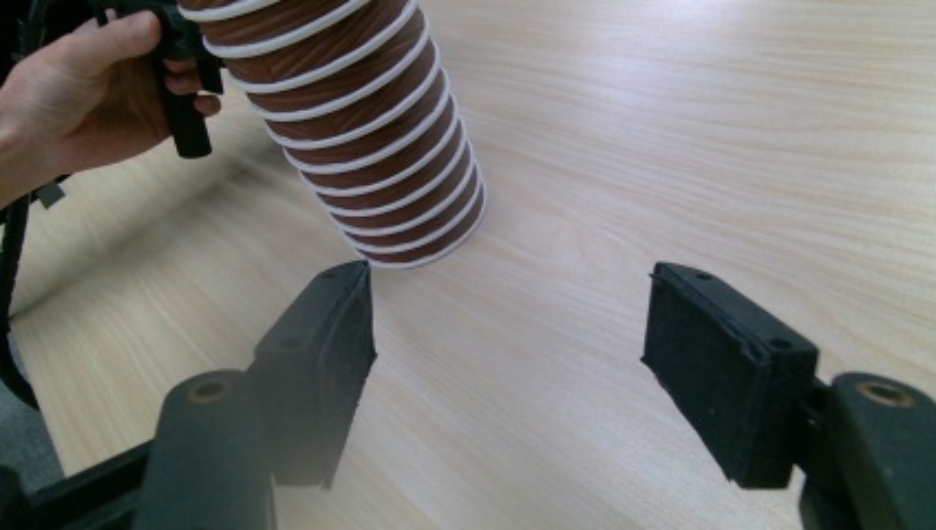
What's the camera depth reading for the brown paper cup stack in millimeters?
Roughly 186 mm.
